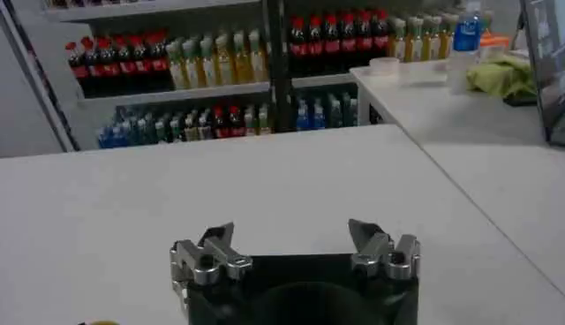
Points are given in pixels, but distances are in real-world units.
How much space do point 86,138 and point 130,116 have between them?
1.473 feet

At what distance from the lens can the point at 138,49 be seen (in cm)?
134.4

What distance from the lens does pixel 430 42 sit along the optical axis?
1250 millimetres

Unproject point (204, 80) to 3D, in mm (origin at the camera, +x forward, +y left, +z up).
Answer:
(1423, 399, 426)

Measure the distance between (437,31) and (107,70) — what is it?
150.3 cm

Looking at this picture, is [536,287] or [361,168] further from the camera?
[361,168]

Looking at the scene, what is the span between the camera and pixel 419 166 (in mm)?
549

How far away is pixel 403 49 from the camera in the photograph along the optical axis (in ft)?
4.205

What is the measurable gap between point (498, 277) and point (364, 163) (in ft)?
0.947

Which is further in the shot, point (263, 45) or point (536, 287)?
point (263, 45)

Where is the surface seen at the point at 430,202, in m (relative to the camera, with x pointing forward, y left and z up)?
(0.466, -0.231, -0.055)

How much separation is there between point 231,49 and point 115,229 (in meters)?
1.125

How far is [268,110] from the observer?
1.451 metres

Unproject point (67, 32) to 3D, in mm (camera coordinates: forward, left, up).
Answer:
(1502, 1135, 706)

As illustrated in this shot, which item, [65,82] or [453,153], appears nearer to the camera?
[453,153]

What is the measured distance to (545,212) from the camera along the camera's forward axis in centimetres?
41.6

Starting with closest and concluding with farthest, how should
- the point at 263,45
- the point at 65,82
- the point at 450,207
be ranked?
the point at 450,207 < the point at 263,45 < the point at 65,82

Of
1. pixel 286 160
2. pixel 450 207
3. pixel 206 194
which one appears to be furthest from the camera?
pixel 286 160

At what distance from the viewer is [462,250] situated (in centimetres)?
38.4

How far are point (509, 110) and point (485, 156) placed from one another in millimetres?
256

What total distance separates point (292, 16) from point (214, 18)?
1.227ft

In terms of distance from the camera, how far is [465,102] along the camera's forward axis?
76.9 cm

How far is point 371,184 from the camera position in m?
0.522
